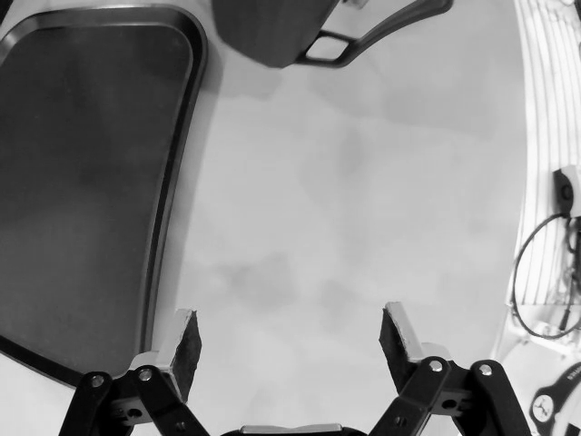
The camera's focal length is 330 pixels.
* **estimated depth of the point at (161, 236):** 23.1 cm.
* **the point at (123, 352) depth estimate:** 23.7 cm.
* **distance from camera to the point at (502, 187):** 25.9 cm.
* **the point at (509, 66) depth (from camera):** 26.0 cm.
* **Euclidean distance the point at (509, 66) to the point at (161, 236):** 36.9 cm.
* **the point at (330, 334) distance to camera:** 25.0 cm.
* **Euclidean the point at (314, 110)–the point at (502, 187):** 18.6 cm.
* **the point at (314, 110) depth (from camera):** 24.8 cm.
